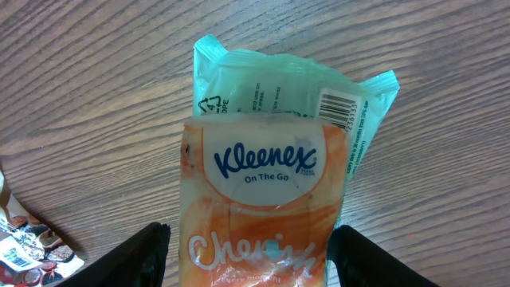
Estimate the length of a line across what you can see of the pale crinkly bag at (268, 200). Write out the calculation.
Physical size ≈ 5.2 cm
Edge pixels: (180, 199), (340, 202)
Apparent size = √((340 − 180)² + (202 − 199)²) = 160 px
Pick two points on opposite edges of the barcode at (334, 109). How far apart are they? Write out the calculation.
Physical size ≈ 1.4 cm
Edge pixels: (319, 106), (355, 114)
Apparent size = √((355 − 319)² + (114 − 106)²) = 37 px
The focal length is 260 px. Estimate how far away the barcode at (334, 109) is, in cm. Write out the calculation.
Distance = focal length × physical size ÷ apparent size = 260 × 1.4 ÷ 37 = 9.8 cm
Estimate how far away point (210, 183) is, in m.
0.08
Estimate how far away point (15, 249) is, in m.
0.24
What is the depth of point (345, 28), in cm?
18.1
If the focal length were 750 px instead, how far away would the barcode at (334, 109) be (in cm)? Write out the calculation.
Distance = focal length × physical size ÷ apparent size = 750 × 1.4 ÷ 37 = 28.4 cm
